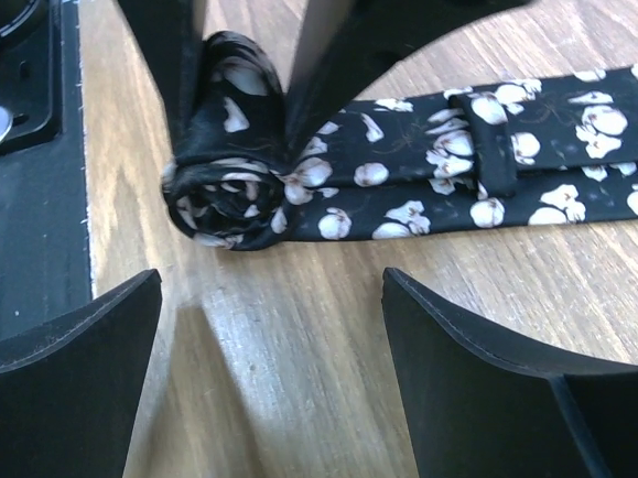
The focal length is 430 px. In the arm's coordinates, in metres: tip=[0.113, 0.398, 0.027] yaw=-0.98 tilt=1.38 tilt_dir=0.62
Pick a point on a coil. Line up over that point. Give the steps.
Coil: at (222, 182)
Spot straight below the gripper: (277, 292)
Error right in the image ≈ -0.009 m
Error up in the image ≈ 0.021 m
Image right, in the arm's axes = (cos(yaw), sin(yaw)) = (cos(-0.98), sin(-0.98)) = (0.557, -0.830)
Image up, in the arm's axes = (-sin(yaw), cos(yaw)) = (0.830, 0.557)
Move = error right · image right + error up · image up = -0.009 · (0.557, -0.830) + 0.021 · (0.830, 0.557) = (0.012, 0.019) m
New position = tip + move = (0.113, 0.398) + (0.012, 0.019) = (0.125, 0.417) m
Distance to move = √(0.012² + 0.019²) = 0.022 m
Already lined up (within 0.02 m)? 0.022 ≥ 0.02, so no
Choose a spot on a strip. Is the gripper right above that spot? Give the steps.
Strip: at (484, 171)
Spot straight below the gripper: (277, 292)
Error right in the image ≈ 0.076 m
Error up in the image ≈ 0.033 m
Image right, in the arm's axes = (cos(yaw), sin(yaw)) = (cos(-0.98), sin(-0.98)) = (0.557, -0.830)
Image up, in the arm's axes = (-sin(yaw), cos(yaw)) = (0.830, 0.557)
Move = error right · image right + error up · image up = 0.076 · (0.557, -0.830) + 0.033 · (0.830, 0.557) = (0.070, -0.045) m
New position = tip + move = (0.113, 0.398) + (0.070, -0.045) = (0.183, 0.353) m
Distance to move = √(0.070² + (-0.045)²) = 0.083 m
Lined up (within 0.02 m)? 0.083 ≥ 0.02, so no
